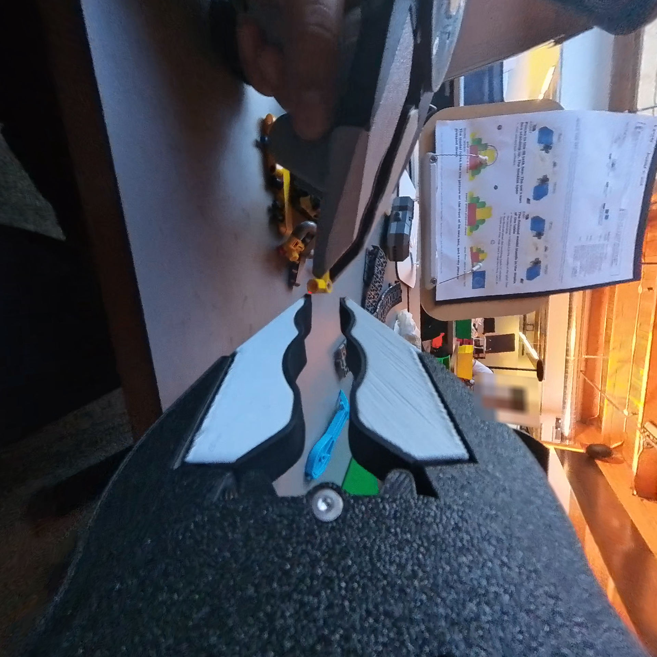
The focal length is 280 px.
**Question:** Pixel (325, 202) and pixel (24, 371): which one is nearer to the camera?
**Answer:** Pixel (325, 202)

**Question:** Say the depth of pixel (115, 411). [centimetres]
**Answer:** 72.3 centimetres

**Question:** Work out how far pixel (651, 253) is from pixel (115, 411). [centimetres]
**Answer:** 653.3 centimetres

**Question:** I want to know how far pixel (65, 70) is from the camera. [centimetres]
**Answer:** 11.2 centimetres

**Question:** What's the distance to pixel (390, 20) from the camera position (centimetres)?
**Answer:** 9.3 centimetres

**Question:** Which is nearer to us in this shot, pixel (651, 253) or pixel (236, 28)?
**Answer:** Pixel (236, 28)

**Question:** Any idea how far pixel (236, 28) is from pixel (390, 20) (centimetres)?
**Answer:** 11.4 centimetres

